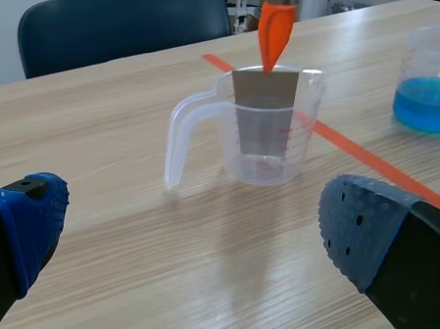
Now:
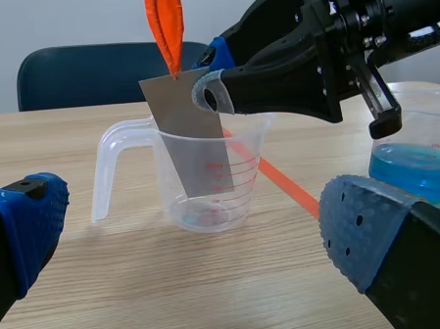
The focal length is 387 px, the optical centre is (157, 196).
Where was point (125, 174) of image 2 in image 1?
hidden
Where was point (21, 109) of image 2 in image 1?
[28, 73]
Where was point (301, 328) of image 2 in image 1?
hidden
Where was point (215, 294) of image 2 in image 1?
[295, 239]
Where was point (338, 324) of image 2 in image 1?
hidden
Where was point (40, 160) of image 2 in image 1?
[84, 129]
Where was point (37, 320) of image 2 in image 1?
[160, 282]
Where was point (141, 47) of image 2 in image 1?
out of view
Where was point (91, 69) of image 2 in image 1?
[91, 19]
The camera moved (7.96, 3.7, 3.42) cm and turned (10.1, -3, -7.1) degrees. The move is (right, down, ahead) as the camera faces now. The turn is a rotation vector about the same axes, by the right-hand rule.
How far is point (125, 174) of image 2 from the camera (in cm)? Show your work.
Match in image 1: hidden, so can't triangulate
Depth by eye: about 42.0 cm
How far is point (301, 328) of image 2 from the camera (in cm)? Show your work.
Match in image 1: hidden, so can't triangulate
Depth by eye: about 22.9 cm
